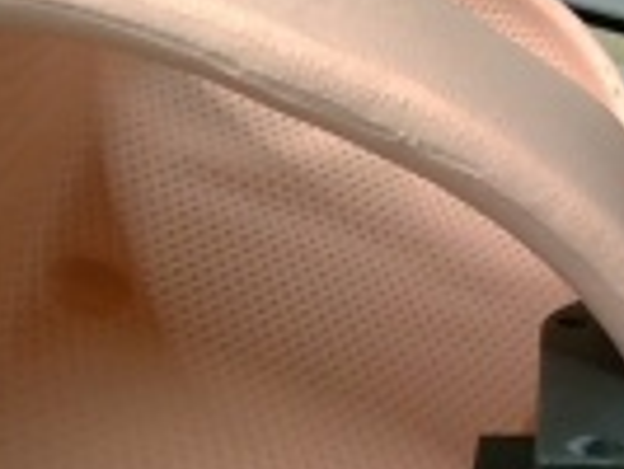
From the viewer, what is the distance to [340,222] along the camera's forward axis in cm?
17.8

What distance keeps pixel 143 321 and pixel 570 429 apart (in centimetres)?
12.1

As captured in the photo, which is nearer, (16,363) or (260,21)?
(260,21)

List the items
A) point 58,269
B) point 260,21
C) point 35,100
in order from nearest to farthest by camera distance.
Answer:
point 260,21, point 35,100, point 58,269

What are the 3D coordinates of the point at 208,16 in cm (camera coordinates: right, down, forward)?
(-0.7, -1.7, 8.4)

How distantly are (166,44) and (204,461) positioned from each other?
0.105 metres

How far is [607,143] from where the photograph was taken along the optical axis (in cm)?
9.5

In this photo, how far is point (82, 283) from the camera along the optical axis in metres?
0.186

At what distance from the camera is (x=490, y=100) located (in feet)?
0.278

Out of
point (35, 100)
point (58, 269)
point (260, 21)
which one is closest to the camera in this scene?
point (260, 21)

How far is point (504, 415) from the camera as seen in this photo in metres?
0.164

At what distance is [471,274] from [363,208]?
0.022 metres

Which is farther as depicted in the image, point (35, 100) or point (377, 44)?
point (35, 100)

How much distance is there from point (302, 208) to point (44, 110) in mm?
42

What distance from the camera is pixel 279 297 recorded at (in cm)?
18.4

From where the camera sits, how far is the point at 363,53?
0.083m

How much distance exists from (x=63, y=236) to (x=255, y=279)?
31 millimetres

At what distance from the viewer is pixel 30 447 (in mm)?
174

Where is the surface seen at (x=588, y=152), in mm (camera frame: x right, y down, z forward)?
(25, -7, 89)

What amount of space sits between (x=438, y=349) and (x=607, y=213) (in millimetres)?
94

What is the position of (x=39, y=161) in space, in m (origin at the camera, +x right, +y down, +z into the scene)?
(-0.041, -0.011, 0.176)

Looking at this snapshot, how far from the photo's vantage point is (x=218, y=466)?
176 mm
